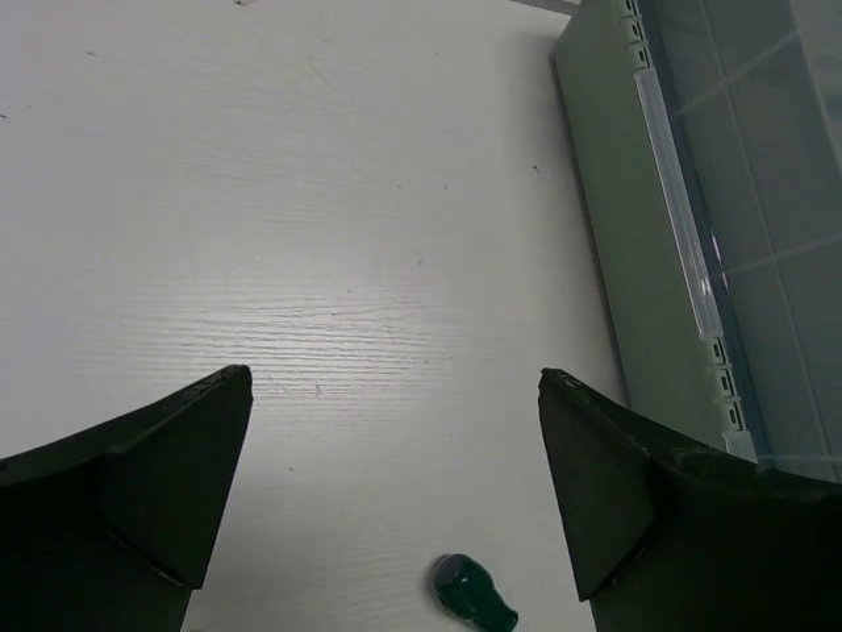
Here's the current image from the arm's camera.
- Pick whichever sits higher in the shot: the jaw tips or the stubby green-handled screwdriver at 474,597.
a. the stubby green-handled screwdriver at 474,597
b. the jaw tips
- b. the jaw tips
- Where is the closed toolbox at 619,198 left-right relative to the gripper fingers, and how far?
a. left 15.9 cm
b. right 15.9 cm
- b. right 15.9 cm
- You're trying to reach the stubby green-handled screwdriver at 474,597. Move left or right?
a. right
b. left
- a. right
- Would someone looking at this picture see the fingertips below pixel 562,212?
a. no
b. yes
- b. yes
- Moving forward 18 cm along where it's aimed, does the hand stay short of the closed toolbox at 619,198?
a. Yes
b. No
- a. Yes
